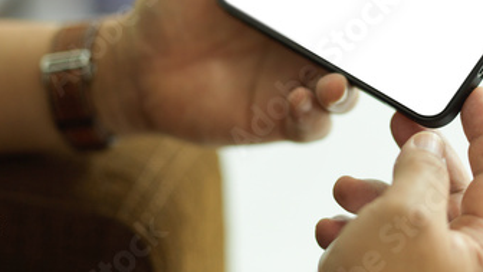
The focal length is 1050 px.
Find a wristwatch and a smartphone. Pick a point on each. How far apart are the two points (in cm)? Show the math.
Wristwatch: pixel (74, 87), depth ≈ 58.5 cm
Smartphone: pixel (373, 7), depth ≈ 53.7 cm
Offset in the image plane ≈ 17.1 cm
Depth offset = 58.5 - 53.7 = 4.8 cm
Straight-line distance = sqrt(offset in the image plane^2 + depth offset^2) = sqrt(17.1^2 + 4.8^2) = 17.8 cm
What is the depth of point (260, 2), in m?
0.561
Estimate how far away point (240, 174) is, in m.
0.829
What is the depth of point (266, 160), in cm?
83.8
